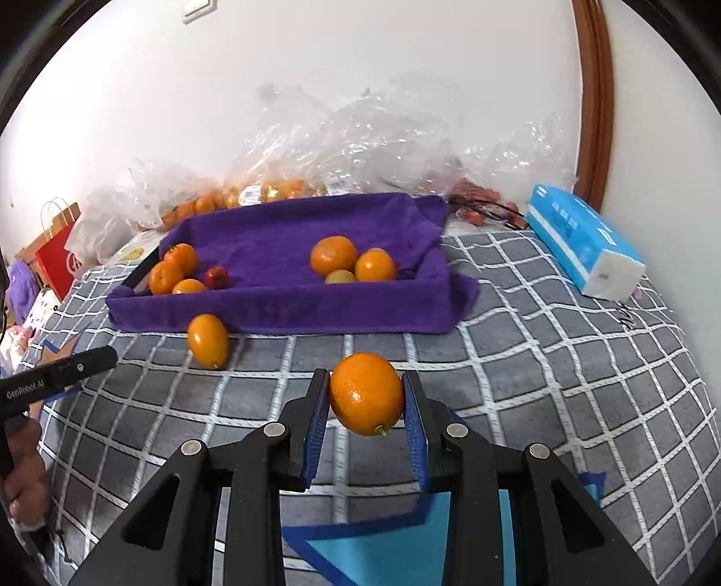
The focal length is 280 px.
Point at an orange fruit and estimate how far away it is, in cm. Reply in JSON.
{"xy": [366, 393], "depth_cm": 9.9}
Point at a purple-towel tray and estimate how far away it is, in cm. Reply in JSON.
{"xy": [279, 311], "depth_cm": 19.3}
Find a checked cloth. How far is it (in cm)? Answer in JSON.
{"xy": [518, 360], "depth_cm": 15.8}
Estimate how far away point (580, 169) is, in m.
0.394
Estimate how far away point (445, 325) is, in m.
0.191
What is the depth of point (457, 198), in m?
0.356
